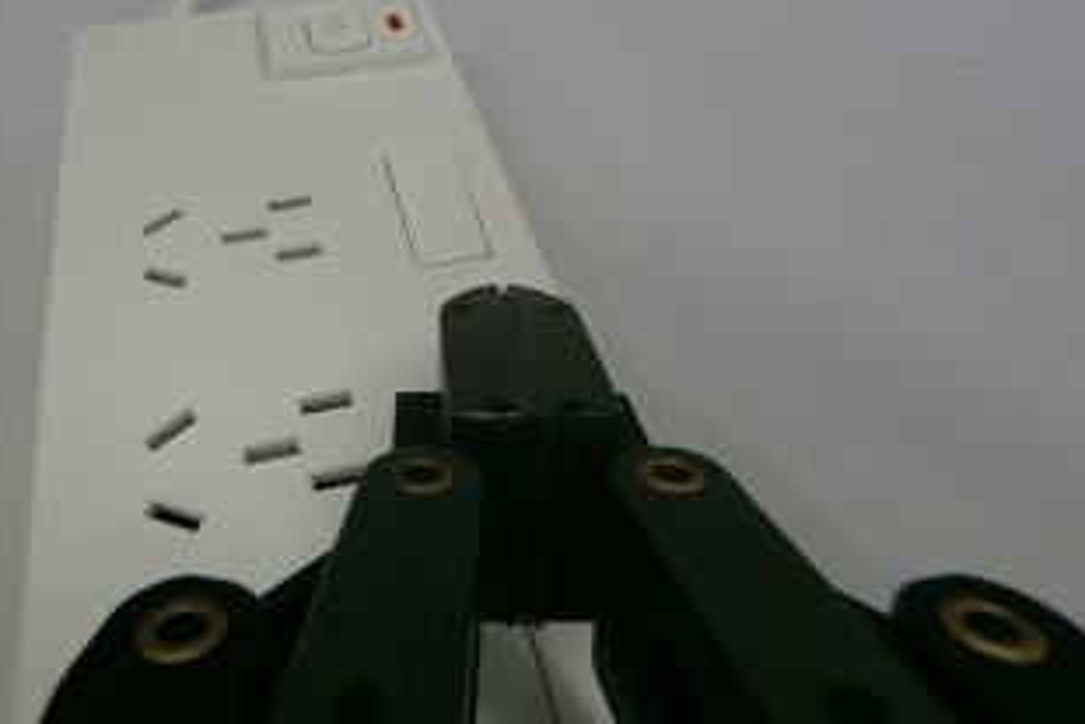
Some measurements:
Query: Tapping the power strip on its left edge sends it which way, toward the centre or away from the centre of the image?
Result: Toward the centre.
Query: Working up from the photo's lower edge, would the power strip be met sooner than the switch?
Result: Yes.
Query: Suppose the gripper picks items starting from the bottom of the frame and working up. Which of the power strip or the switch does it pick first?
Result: The power strip.
